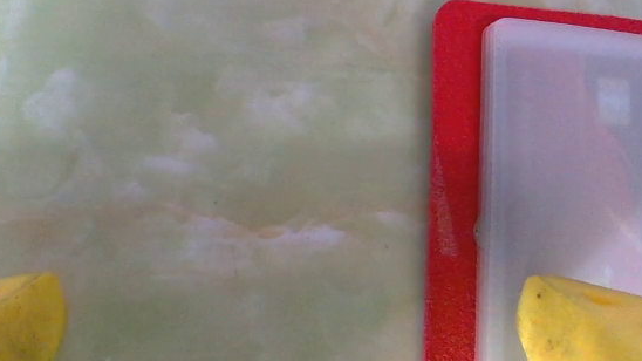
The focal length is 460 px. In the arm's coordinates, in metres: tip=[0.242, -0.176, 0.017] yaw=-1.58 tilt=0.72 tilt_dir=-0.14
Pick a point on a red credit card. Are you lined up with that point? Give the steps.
Red credit card: at (462, 21)
Going straight down, the gripper lands at: (285, 267)
Offset right in the image ≈ 0.042 m
Offset up in the image ≈ 0.058 m
Image right, in the arm's axes = (cos(yaw), sin(yaw)) = (cos(-1.58), sin(-1.58)) = (-0.009, -1.000)
Image up, in the arm's axes = (-sin(yaw), cos(yaw)) = (1.000, -0.009)
Move = offset right × image right + offset up × image up = 0.042 × (-0.009, -1.000) + 0.058 × (1.000, -0.009) = (0.058, -0.043) m
New position = tip + move = (0.242, -0.176) + (0.058, -0.043) = (0.300, -0.219) m
Distance to move = √(0.058² + (-0.043)²) = 0.072 m
Lined up (within 0.02 m)? 0.072 ≥ 0.02, so no
